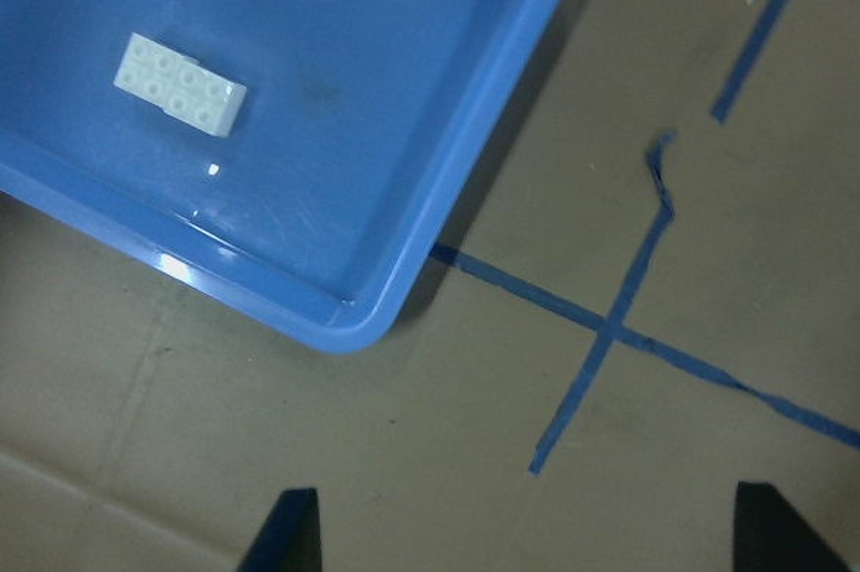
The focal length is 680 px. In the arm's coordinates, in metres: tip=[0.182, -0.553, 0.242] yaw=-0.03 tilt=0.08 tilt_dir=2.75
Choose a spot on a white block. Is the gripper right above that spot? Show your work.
White block: at (154, 72)
Going straight down, the gripper lands at: (524, 325)
Error right in the picture ≈ -0.206 m
Error up in the picture ≈ 0.150 m
Picture right, in the arm's axes = (cos(yaw), sin(yaw)) = (cos(-0.03), sin(-0.03)) = (1.000, -0.030)
Picture up, in the arm's axes = (-sin(yaw), cos(yaw)) = (0.030, 1.000)
Move = error right × picture right + error up × picture up = -0.206 × (1.000, -0.030) + 0.150 × (0.030, 1.000) = (-0.201, 0.156) m
Target = tip + move = (0.182, -0.553) + (-0.201, 0.156) = (-0.019, -0.397) m
Length of the move = √((-0.201)² + 0.156²) = 0.254 m
Lined up (within 0.02 m)? 0.254 ≥ 0.02, so no
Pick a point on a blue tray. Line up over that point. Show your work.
Blue tray: at (376, 27)
Going straight down, the gripper lands at: (524, 325)
Error right in the picture ≈ -0.083 m
Error up in the picture ≈ 0.175 m
Picture right, in the arm's axes = (cos(yaw), sin(yaw)) = (cos(-0.03), sin(-0.03)) = (1.000, -0.030)
Picture up, in the arm's axes = (-sin(yaw), cos(yaw)) = (0.030, 1.000)
Move = error right × picture right + error up × picture up = -0.083 × (1.000, -0.030) + 0.175 × (0.030, 1.000) = (-0.078, 0.177) m
Target = tip + move = (0.182, -0.553) + (-0.078, 0.177) = (0.104, -0.376) m
Length of the move = √((-0.078)² + 0.177²) = 0.193 m
Lined up before moving (within 0.02 m)? 0.193 ≥ 0.02, so no
